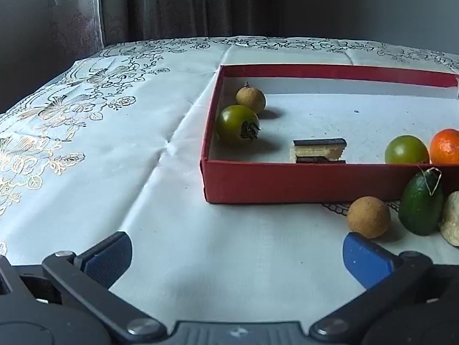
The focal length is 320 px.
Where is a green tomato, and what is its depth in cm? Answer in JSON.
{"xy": [236, 123], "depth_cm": 24.4}
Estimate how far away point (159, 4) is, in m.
0.73
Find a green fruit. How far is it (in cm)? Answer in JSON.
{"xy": [420, 209], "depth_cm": 16.9}
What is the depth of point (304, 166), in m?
0.18
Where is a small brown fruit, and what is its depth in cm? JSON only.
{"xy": [367, 215], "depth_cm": 16.7}
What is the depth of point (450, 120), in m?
0.30
